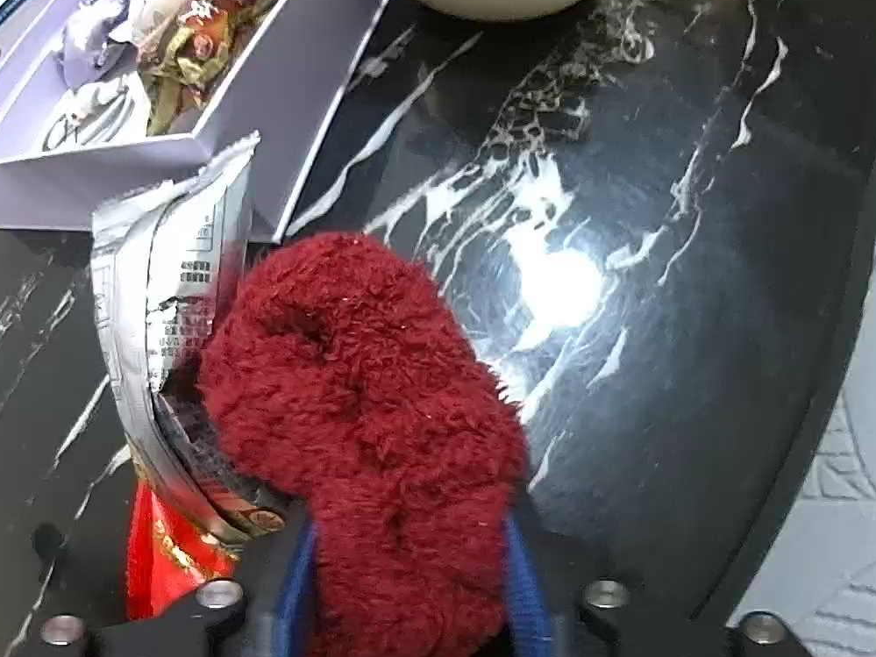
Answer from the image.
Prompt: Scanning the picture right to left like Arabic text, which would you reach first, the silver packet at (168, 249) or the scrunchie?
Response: the scrunchie

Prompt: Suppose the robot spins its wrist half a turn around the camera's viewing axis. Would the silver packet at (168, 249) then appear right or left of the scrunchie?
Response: right

